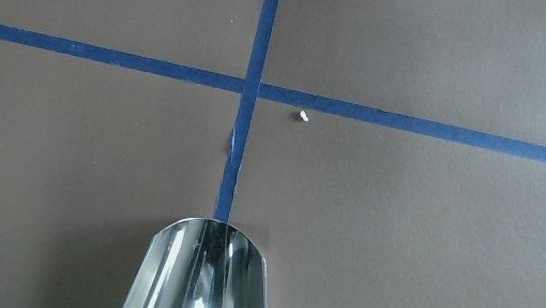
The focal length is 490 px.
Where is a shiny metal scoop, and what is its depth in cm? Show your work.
Pixel: (195, 304)
Endpoints: (131, 289), (264, 289)
Size in pixels = 264 - 131 = 133 px
Actual size ~ 8.2 cm
Depth = focal length * actual size / size in pixels = 490 * 8.2 / 133 = 30.2 cm
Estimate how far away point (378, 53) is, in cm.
33.2
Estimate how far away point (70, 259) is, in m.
0.320
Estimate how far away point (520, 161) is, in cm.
32.4
